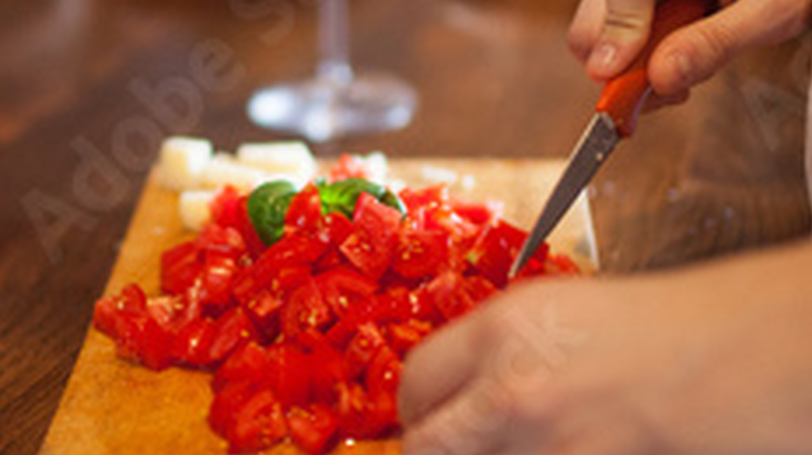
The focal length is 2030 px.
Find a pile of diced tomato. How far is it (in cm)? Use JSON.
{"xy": [316, 309], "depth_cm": 74.0}
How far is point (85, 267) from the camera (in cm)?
84.8
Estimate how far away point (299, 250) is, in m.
0.761
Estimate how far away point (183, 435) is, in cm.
71.8
